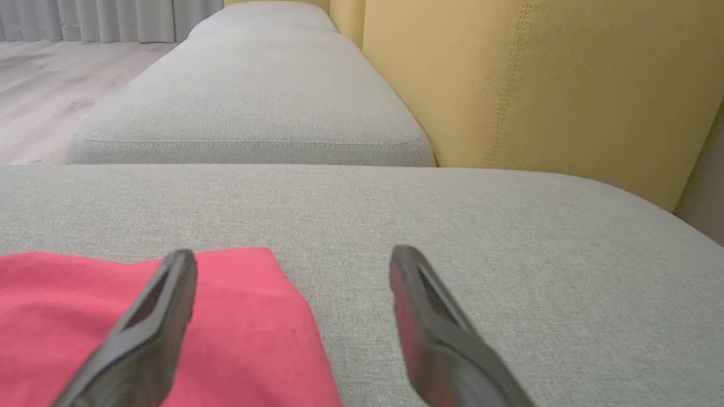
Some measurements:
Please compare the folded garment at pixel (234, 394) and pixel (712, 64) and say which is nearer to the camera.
folded garment at pixel (234, 394)

